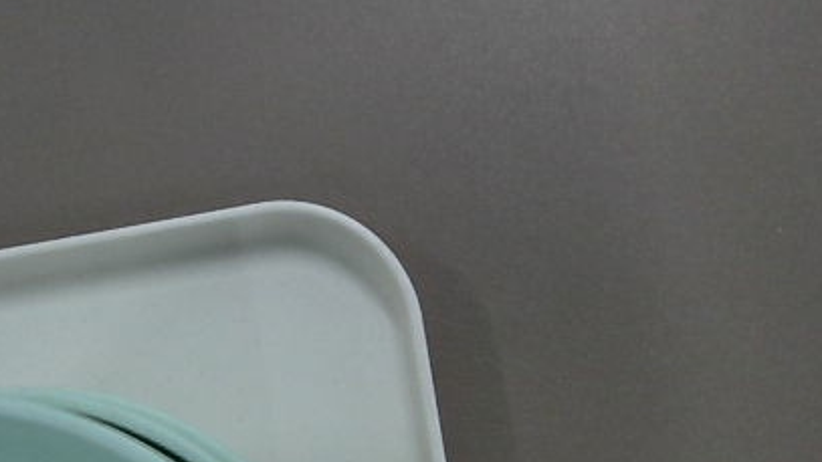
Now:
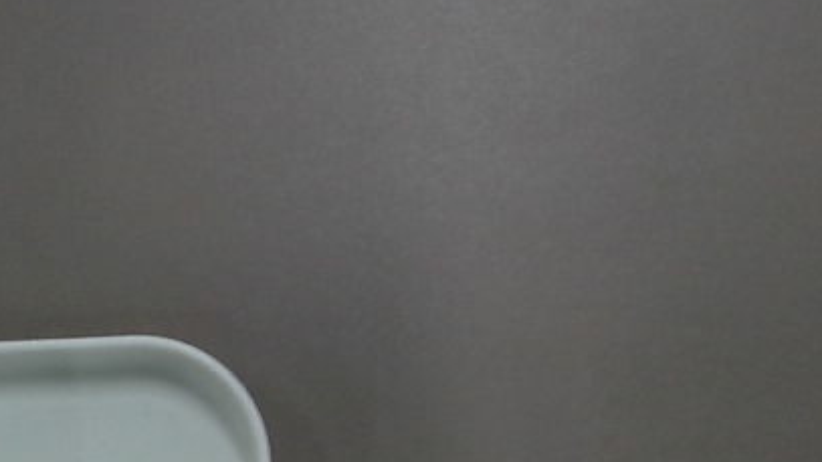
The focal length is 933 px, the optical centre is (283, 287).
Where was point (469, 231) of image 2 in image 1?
[604, 45]
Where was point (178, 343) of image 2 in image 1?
[309, 205]
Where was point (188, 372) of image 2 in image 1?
[322, 233]
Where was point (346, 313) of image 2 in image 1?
[480, 152]
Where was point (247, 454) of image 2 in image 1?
[394, 310]
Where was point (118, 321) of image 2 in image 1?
[243, 194]
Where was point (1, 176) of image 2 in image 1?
[105, 64]
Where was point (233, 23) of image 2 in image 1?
out of view
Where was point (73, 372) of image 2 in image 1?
[206, 249]
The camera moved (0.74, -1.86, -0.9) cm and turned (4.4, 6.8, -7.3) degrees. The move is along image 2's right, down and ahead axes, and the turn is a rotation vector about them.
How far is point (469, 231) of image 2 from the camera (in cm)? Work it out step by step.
In image 1: (604, 45)
Lens distortion: small
Corrected for the turn = (604, 45) rotated by (-4.4, -6.8, 7.3) degrees = (503, 160)
Parallax in y = 160 - 231 = -71 px
Pixels from centre = 160 - 287 = -127 px
Depth = (focal length * move down - pixels from centre * move ahead) / parallax = (933 * (-1.86) - (-127) * (-0.9)) / (-71) = (-1735.38 - 114.3) / (-71) = -1849.68 / (-71) = 26.1 cm
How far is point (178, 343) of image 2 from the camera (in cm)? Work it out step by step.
In image 1: (309, 205)
Lens distortion: small
Corrected for the turn = (309, 205) rotated by (-4.4, -6.8, 7.3) degrees = (204, 274)
Parallax in y = 274 - 343 = -69 px
Pixels from centre = 274 - 287 = -13 px
Depth = (focal length * move down - pixels from centre * move ahead) / parallax = (933 * (-1.86) - (-13) * (-0.9)) / (-69) = (-1735.38 - 11.7) / (-69) = -1747.08 / (-69) = 25.3 cm
